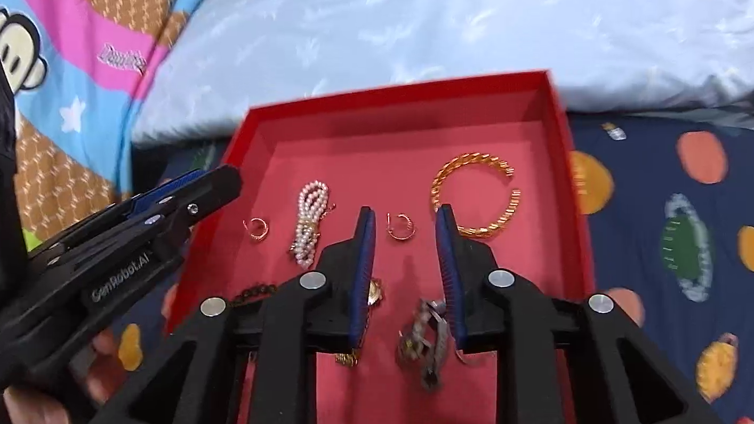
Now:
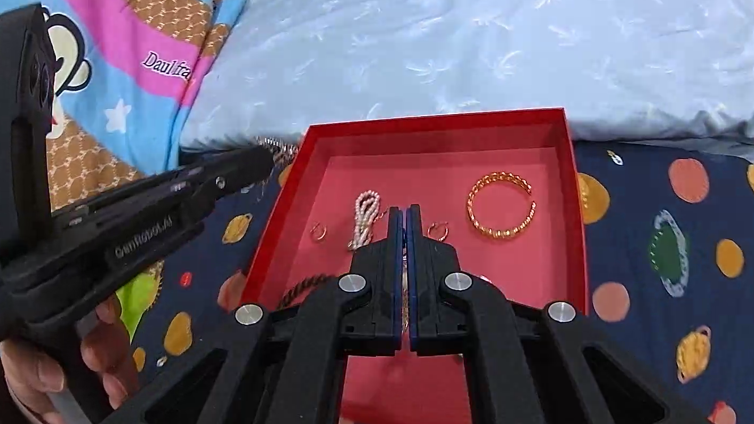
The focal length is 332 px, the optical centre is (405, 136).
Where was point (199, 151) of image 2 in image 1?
[148, 146]
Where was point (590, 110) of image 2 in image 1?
[582, 74]
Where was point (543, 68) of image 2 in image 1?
[522, 28]
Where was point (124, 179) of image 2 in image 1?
[79, 181]
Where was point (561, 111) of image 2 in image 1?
[546, 74]
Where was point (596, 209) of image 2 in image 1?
[597, 196]
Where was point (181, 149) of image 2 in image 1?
[132, 145]
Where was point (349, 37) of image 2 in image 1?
[303, 11]
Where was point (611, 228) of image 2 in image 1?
[615, 219]
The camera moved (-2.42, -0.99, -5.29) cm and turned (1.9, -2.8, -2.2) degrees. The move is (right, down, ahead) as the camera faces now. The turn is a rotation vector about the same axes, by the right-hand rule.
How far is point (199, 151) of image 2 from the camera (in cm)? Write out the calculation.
Match in image 1: (148, 146)
Lens distortion: too large to triangulate
Depth ≈ 41.9 cm
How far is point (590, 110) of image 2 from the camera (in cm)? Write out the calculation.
Match in image 1: (582, 74)
Lens distortion: too large to triangulate
Depth ≈ 25.8 cm
